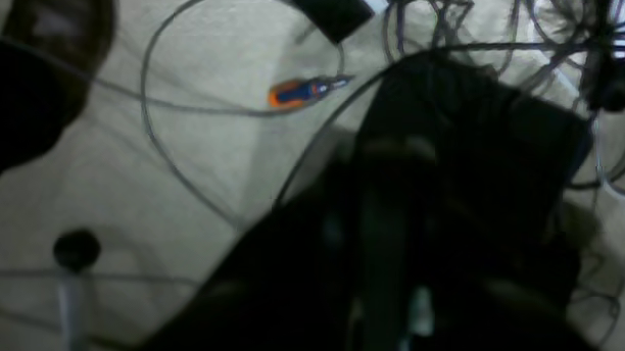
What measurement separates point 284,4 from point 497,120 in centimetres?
29.1

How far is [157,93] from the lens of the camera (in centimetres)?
81.5

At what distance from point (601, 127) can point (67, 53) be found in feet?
2.247

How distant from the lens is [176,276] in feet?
3.366

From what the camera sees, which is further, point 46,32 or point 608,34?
point 46,32

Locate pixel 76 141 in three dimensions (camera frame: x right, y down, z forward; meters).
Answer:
(-0.355, -0.050, 0.899)

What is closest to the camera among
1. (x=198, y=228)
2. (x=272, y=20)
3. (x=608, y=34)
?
(x=608, y=34)

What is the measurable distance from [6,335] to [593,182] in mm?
1244

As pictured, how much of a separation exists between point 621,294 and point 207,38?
2.335 ft

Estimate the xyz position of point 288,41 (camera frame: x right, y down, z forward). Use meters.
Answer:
(-0.027, -0.167, 0.718)

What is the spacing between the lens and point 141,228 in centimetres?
97.5

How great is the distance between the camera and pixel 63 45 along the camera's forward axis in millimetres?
751

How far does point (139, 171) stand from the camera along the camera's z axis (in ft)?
2.961

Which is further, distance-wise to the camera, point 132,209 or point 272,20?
point 132,209

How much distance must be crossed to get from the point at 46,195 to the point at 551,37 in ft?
2.712

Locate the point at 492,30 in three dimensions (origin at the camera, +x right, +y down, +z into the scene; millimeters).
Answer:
(206, -165, 623)

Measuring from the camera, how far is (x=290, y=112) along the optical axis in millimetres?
775

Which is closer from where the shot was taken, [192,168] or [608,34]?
[608,34]

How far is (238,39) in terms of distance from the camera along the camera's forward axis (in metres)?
0.736

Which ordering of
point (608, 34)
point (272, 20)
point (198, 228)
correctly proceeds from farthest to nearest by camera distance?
point (198, 228)
point (272, 20)
point (608, 34)

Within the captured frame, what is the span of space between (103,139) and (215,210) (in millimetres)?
195

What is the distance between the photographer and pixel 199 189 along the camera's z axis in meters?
0.897

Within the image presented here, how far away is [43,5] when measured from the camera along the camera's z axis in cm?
72.5
